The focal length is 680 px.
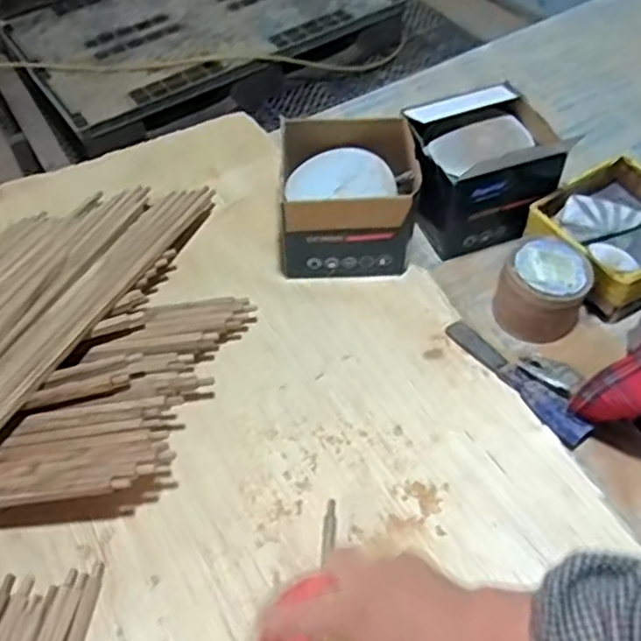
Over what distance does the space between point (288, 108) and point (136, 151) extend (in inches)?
52.82

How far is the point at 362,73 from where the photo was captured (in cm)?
215.2

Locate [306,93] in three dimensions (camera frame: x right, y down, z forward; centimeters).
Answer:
(-4.2, -70.2, 211.0)

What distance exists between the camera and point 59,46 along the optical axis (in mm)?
2001

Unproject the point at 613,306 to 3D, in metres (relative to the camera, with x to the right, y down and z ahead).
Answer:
(0.285, -0.014, 0.664)

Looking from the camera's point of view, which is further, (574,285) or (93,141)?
(93,141)

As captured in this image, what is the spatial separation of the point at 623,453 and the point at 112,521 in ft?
1.471

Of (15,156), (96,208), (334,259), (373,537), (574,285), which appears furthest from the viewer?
(15,156)

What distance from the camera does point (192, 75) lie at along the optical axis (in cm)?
193.4

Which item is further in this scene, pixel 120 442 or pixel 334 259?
pixel 334 259

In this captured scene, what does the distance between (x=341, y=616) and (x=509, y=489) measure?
0.730 ft

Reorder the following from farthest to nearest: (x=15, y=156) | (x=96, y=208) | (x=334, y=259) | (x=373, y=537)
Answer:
(x=15, y=156), (x=96, y=208), (x=334, y=259), (x=373, y=537)

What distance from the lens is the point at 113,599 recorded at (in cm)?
54.6

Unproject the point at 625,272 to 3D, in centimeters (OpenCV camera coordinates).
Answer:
(28.3, -4.4, 63.4)

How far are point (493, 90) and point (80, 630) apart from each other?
646 mm

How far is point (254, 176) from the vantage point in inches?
33.35

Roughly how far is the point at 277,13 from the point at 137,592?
1.904 metres

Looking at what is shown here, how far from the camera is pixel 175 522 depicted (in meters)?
0.583

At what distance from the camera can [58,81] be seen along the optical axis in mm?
1913

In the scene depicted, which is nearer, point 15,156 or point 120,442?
point 120,442

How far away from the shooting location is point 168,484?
1.981 ft

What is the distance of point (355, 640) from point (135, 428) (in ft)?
0.857

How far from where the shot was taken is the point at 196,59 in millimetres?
1975
